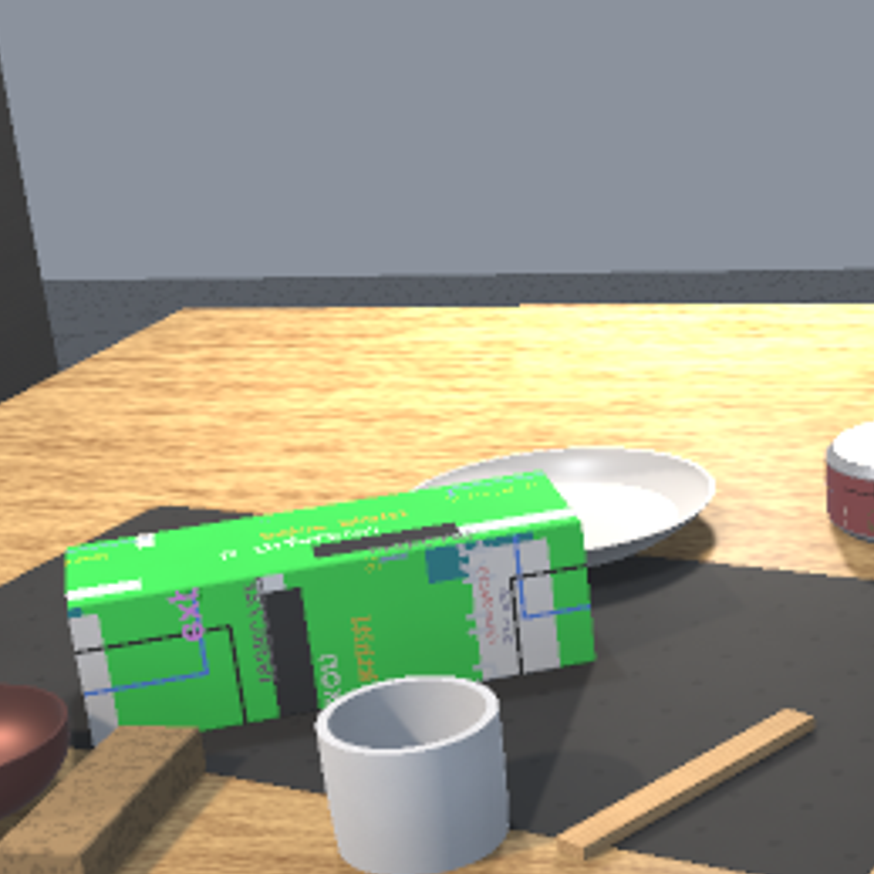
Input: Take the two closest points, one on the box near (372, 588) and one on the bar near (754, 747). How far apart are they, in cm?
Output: 9.4 cm.
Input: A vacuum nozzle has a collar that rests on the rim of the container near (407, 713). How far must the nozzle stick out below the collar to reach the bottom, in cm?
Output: 3.6 cm.
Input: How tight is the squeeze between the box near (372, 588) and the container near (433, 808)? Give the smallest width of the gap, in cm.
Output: 8.4 cm.
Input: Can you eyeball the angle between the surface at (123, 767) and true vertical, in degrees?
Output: 90°.
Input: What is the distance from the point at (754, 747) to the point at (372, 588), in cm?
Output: 15.8 cm.
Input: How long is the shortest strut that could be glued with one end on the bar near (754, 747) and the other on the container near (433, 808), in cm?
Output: 1.9 cm.
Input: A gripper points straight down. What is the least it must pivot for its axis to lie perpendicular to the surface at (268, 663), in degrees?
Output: 90°.
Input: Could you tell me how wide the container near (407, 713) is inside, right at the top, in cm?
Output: 5.1 cm.
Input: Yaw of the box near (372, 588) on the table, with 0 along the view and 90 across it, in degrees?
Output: 82°.
